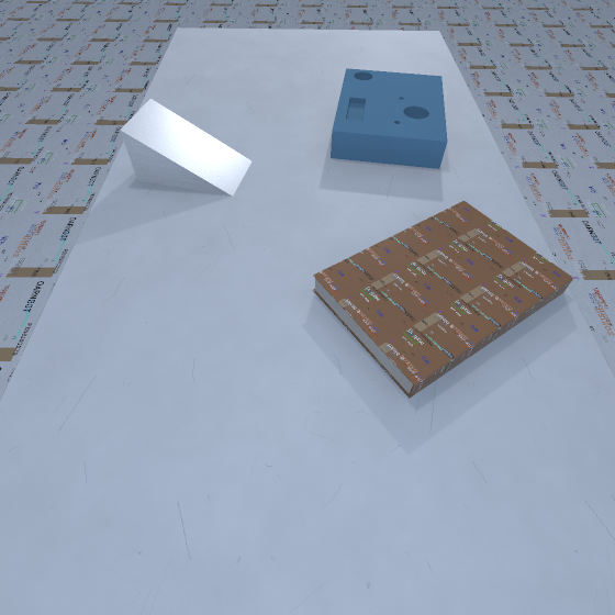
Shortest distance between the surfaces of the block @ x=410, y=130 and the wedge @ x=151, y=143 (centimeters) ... 10.5
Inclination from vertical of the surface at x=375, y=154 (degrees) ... 0
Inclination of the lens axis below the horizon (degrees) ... 52
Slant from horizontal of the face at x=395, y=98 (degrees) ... 1
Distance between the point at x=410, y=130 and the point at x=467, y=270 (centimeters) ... 23.3
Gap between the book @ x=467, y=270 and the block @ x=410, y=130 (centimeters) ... 9.5
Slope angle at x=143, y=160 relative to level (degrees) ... 90
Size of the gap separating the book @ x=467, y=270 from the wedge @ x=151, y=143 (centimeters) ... 17.9
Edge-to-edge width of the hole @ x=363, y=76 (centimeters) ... 2.8
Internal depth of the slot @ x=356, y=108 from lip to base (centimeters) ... 0.8
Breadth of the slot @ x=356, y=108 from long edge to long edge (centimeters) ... 2.3
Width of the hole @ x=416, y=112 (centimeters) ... 3.5
